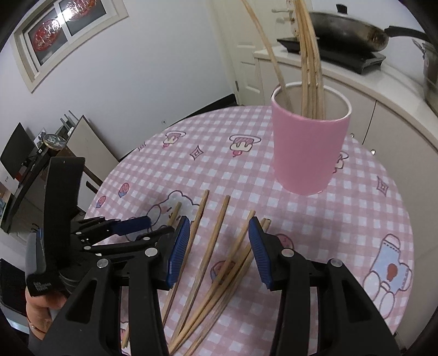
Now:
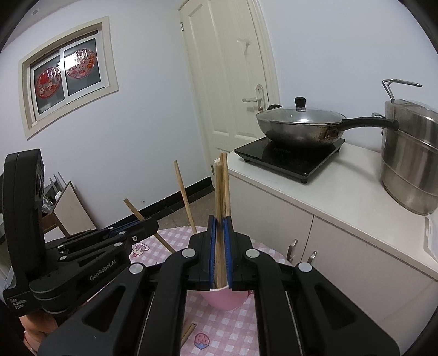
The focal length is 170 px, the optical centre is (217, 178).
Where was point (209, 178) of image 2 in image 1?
[232, 95]
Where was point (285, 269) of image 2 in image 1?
on the gripper
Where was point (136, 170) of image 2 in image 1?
[154, 90]
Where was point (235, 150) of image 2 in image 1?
[278, 39]
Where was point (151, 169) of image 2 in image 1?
[171, 87]
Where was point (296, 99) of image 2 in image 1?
[338, 5]
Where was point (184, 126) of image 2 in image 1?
[203, 43]
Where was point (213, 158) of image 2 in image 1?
[237, 73]
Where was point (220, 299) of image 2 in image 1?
[319, 159]
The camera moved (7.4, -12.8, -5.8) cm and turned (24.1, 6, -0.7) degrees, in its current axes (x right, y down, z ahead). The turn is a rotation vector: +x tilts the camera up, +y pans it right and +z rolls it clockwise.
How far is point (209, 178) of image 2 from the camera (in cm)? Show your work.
Match in image 1: (232, 95)
Lens distortion: too large to triangulate
Estimated depth: about 189.9 cm
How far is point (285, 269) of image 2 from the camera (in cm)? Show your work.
Match in image 1: it moves with the camera, so can't triangulate
Estimated depth: about 7.1 cm
